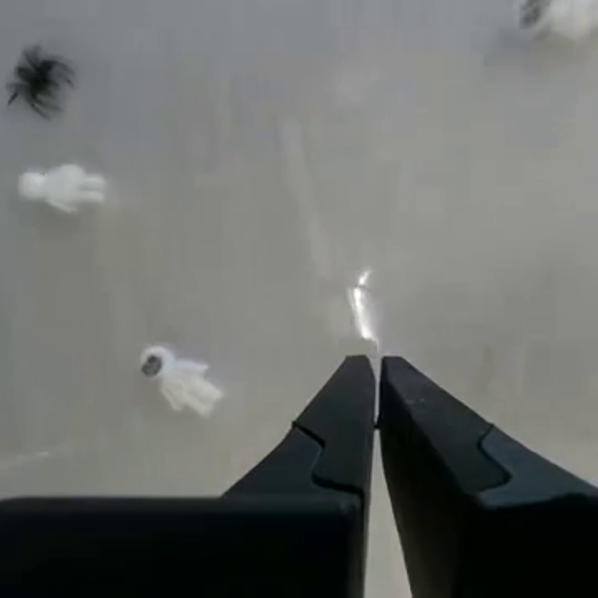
How long is the white skeleton at (62,185) in actual size, in inches?
1.4
Compute the norm of the vector from the black spider at (44,72) to the white skeleton at (62,185). Measure in inches.
2.1
Determine the physical width of the white skeleton at (62,185). Measure in inches.
0.8
